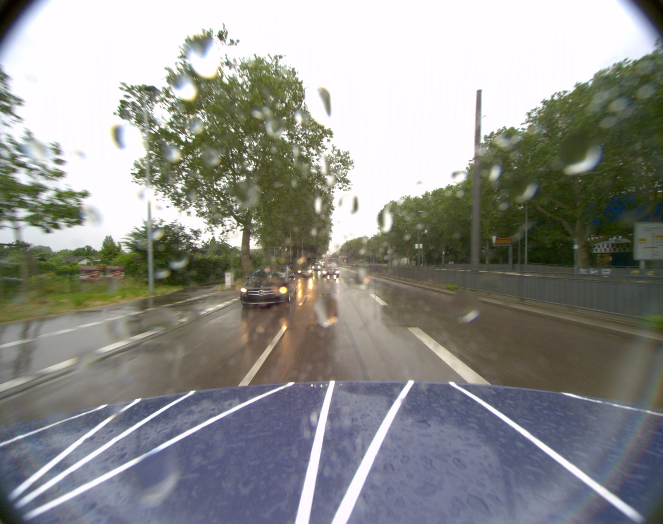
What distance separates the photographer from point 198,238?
812 inches

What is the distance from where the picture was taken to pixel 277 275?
10566mm

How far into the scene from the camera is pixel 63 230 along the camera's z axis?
800 cm

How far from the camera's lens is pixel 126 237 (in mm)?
14897

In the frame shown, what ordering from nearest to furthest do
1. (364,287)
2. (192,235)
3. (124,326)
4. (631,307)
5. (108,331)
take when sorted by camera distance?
(631,307), (108,331), (124,326), (364,287), (192,235)

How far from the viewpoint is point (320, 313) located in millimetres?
7771

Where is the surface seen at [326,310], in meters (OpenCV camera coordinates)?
(-0.24, 1.62, 8.25)

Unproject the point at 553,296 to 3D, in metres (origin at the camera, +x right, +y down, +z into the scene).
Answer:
(5.95, 0.86, 6.27)

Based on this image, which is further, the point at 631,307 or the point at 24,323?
the point at 24,323

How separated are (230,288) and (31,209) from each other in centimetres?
866

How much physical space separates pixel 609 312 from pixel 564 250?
4806 cm

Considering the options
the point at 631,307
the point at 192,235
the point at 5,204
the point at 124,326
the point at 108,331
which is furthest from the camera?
the point at 192,235

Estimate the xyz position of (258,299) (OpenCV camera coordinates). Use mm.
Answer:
(-2537, 1200, 8010)

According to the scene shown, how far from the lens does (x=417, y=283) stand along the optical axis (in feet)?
48.4

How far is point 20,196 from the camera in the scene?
285 inches

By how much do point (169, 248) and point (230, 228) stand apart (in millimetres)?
5236

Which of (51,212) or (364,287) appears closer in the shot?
(51,212)

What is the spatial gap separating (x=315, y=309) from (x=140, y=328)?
5.04 meters

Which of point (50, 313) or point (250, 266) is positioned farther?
point (250, 266)

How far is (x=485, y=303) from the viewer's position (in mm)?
8099

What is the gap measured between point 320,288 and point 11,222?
12704 mm

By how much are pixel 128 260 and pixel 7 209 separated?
14504mm

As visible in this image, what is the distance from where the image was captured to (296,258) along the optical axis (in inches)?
1909
